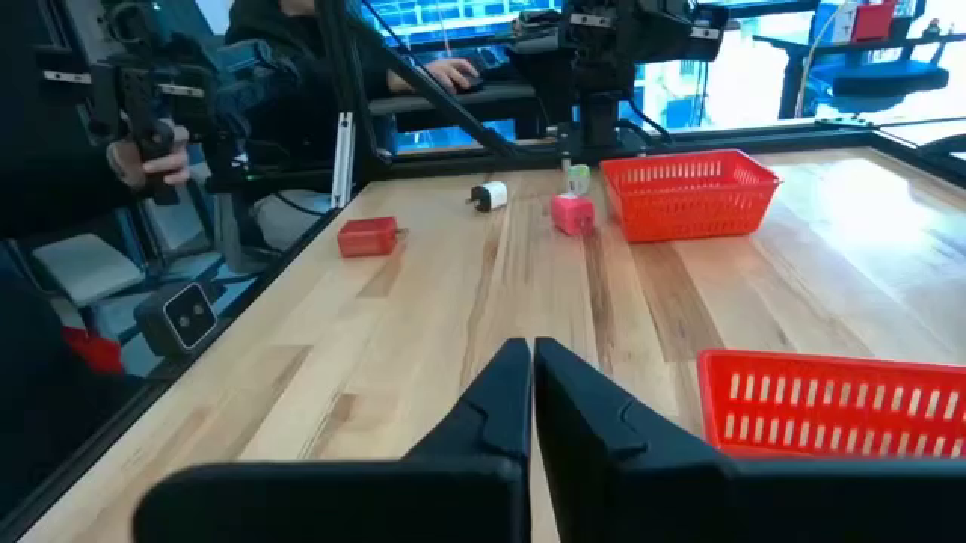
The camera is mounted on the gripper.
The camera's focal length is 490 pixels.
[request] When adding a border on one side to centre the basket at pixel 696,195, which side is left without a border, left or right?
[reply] Left.
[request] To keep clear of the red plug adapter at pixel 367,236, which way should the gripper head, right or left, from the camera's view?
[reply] Right.
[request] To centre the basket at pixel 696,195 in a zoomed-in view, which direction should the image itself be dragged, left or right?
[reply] Left.
